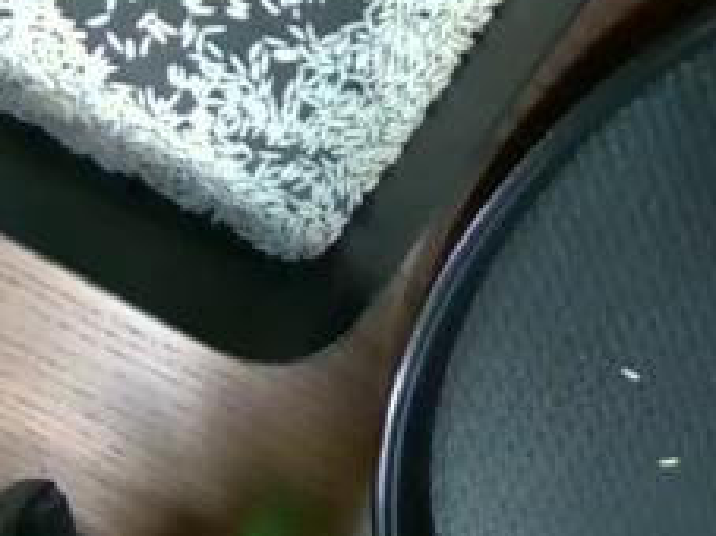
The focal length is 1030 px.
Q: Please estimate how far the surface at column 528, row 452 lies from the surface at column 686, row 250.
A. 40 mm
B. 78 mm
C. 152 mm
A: B.
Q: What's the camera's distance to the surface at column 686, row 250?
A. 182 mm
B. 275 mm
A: B.
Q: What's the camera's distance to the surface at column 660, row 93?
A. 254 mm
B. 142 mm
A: A.
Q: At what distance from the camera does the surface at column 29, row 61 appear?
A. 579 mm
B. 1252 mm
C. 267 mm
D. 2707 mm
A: C.
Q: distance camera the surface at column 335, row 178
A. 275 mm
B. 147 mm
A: A.
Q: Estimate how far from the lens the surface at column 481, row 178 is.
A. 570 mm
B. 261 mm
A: B.
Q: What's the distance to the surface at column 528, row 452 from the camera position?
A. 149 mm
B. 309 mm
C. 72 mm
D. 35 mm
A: B.
